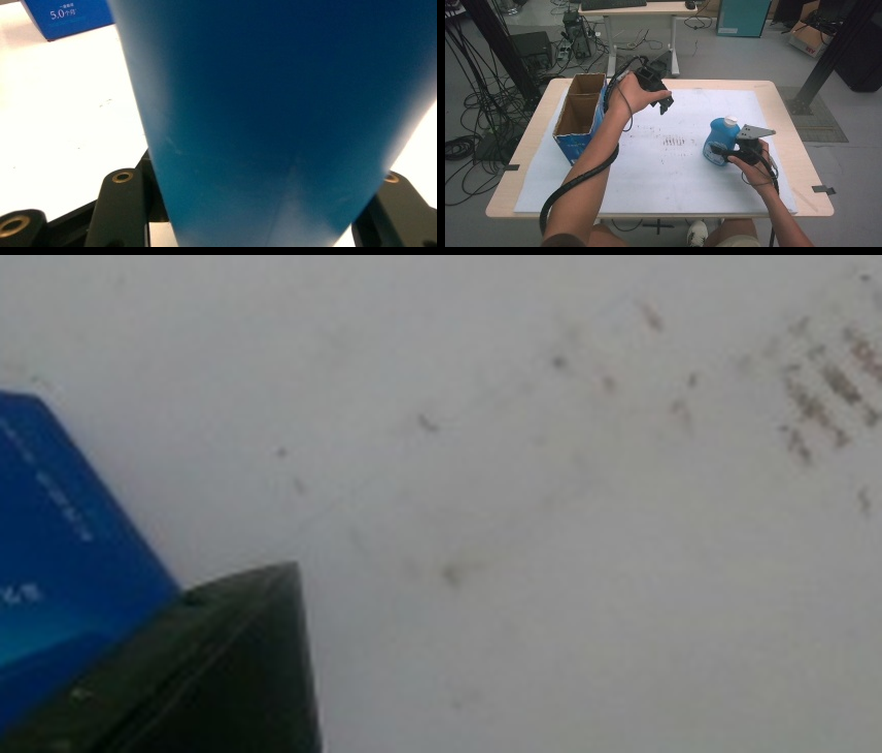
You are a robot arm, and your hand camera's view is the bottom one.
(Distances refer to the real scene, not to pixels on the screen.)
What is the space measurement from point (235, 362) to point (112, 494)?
0.06 metres

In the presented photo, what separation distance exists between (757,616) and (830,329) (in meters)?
0.09

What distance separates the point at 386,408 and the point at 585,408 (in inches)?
2.54

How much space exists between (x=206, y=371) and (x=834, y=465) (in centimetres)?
20.5

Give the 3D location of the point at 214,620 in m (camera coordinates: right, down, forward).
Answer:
(-0.021, 0.011, 0.090)

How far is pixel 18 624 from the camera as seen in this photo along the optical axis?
0.25 m

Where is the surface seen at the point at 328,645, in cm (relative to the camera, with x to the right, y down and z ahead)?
(-3.6, 4.7, 30.5)

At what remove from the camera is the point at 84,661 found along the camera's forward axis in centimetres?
25.7

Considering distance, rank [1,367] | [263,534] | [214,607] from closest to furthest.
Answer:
[214,607], [263,534], [1,367]

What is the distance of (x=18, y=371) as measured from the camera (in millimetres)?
330

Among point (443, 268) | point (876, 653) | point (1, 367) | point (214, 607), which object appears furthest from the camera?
point (1, 367)

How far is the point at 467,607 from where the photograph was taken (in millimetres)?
291

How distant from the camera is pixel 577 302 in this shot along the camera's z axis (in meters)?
0.28

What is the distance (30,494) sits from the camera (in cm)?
28.9

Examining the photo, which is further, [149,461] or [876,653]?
[149,461]

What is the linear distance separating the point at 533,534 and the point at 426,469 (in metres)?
0.04

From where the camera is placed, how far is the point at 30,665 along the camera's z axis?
24.2 centimetres

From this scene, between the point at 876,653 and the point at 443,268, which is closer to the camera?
the point at 876,653

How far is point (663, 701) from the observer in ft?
0.90

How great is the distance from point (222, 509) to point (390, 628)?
68mm

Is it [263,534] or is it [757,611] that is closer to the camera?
[757,611]

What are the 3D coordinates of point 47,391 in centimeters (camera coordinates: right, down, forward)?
(-12.9, -3.7, 32.7)

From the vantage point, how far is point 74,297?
32.2 centimetres
